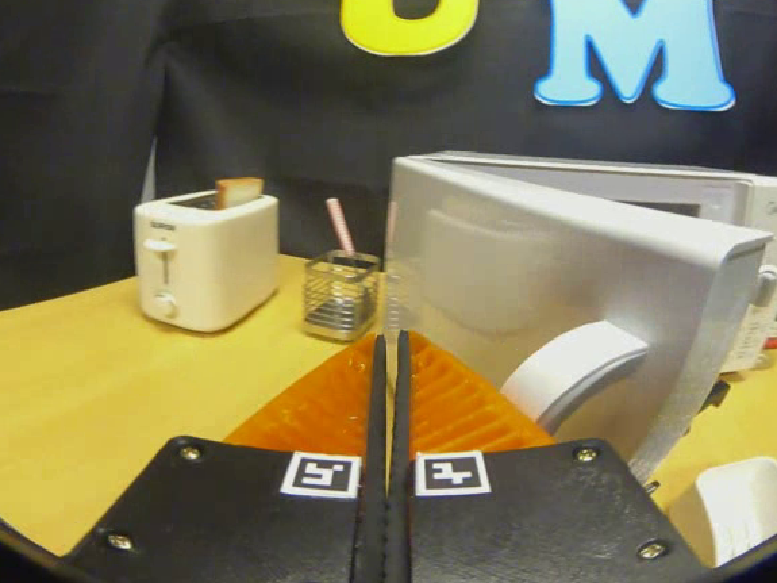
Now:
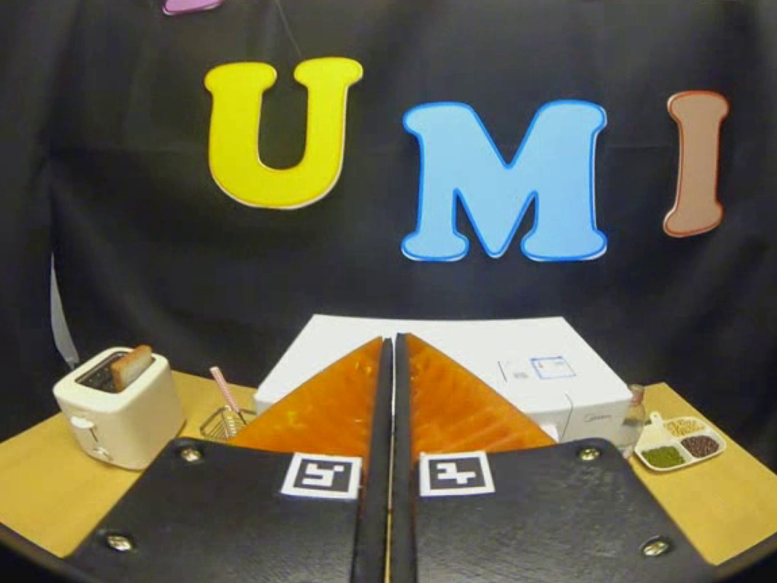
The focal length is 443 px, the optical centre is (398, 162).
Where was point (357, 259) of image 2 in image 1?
[488, 105]
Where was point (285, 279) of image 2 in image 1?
[413, 131]
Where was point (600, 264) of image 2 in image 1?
[731, 117]
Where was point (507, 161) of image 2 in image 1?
[633, 12]
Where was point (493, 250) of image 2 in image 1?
[626, 95]
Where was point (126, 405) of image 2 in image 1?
[220, 222]
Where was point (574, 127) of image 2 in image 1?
out of view
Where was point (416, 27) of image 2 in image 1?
out of view
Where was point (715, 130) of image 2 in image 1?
out of view
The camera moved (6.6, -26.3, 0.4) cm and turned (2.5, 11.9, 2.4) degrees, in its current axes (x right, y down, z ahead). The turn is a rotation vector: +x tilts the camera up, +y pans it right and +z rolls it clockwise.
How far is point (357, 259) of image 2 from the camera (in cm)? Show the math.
Match in image 1: (488, 105)
Lens distortion: too large to triangulate
Depth by eye: about 71.8 cm
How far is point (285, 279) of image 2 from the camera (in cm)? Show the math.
Match in image 1: (413, 131)
Lens distortion: too large to triangulate
Depth by eye: about 73.9 cm
